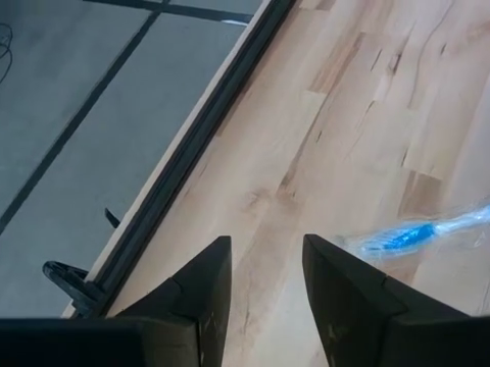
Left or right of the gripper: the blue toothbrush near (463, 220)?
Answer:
right
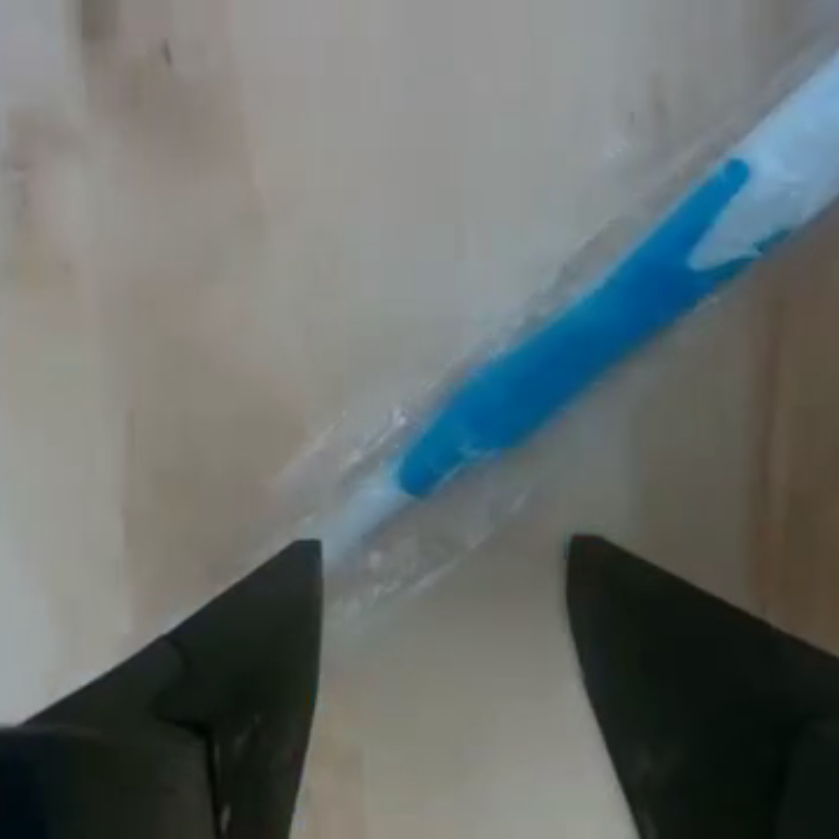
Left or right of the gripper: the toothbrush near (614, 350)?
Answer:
right
